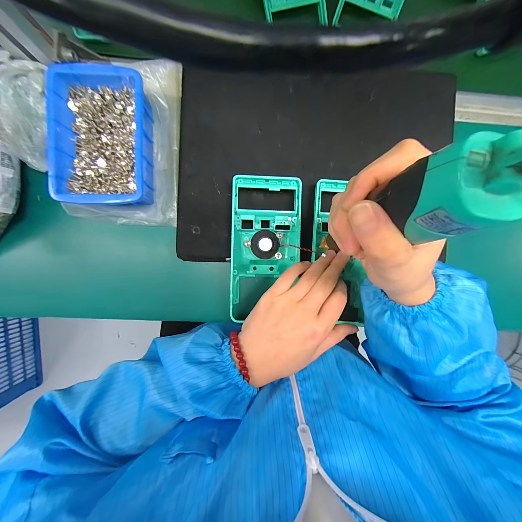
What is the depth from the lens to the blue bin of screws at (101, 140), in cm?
27.9
